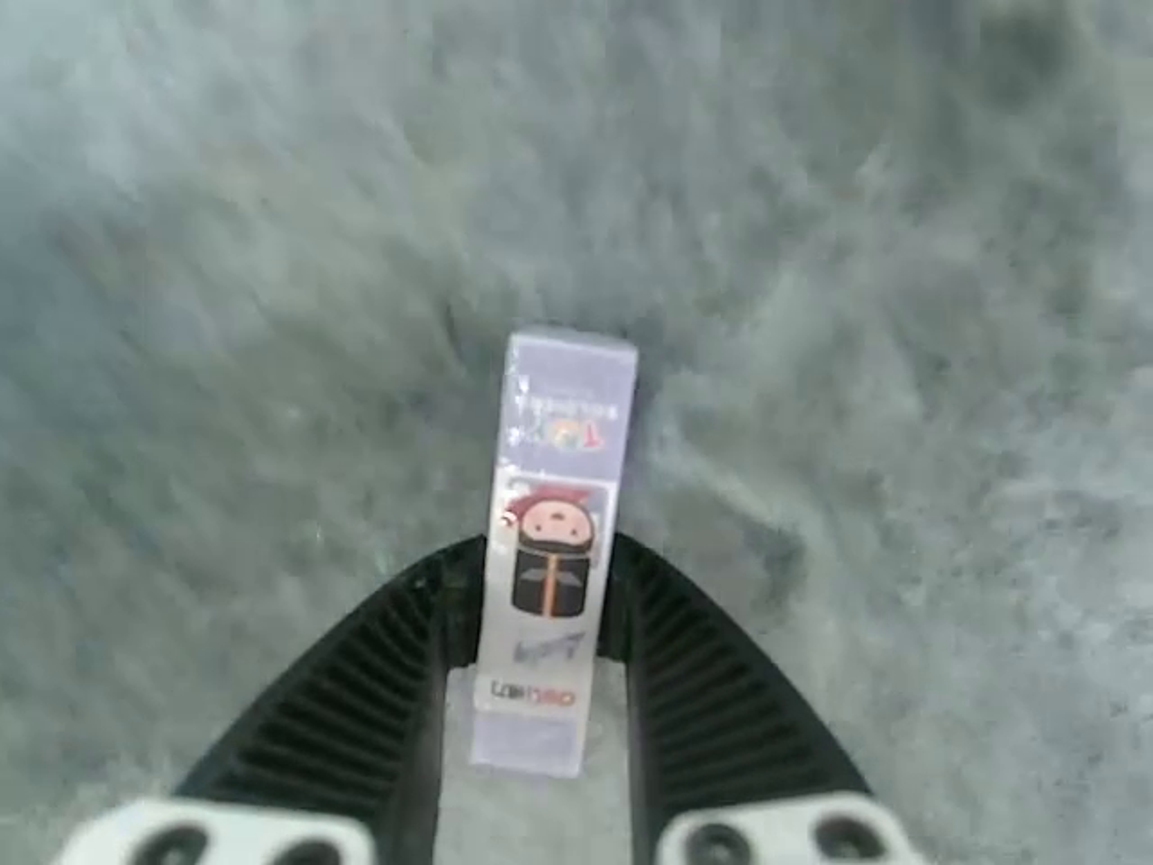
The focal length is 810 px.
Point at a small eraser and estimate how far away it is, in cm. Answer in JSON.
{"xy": [570, 382], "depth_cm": 10.3}
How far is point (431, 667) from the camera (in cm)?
10.3
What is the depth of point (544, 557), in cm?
11.3
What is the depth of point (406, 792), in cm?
8.4
